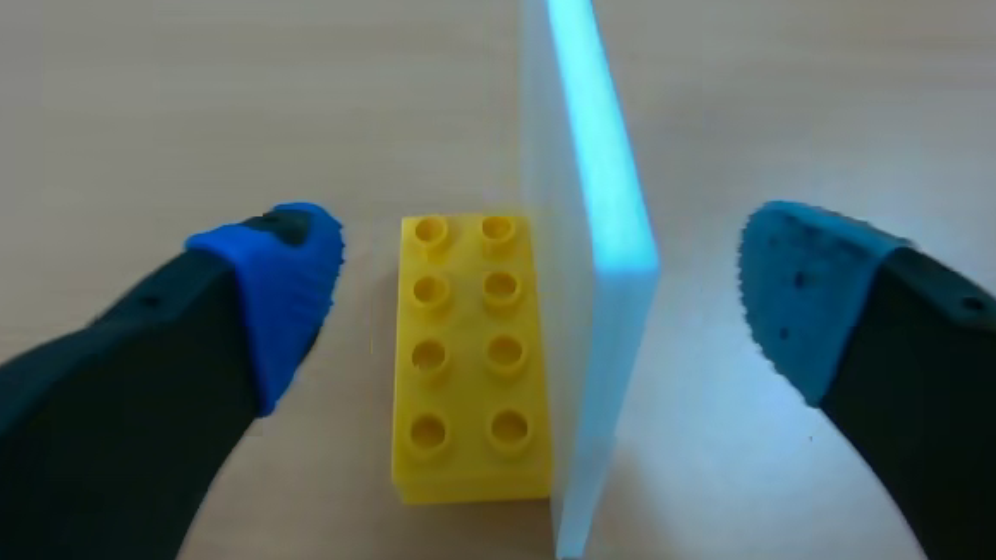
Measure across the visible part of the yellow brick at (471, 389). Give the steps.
True span ≈ 6.5 cm
Edge pixels: (471, 213), (471, 500)
Span in the image = 500 − 213 = 287 px
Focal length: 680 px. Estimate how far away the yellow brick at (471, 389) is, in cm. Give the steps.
Depth = focal length × true span ÷ span in the image = 680 × 6.5 ÷ 287 = 15.4 cm
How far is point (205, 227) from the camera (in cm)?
19.4
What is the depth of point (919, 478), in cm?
8.6
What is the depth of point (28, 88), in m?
0.230
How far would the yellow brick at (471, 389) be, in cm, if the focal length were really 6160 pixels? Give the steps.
Depth = focal length × true span ÷ span in the image = 6160 × 6.5 ÷ 287 = 139.5 cm
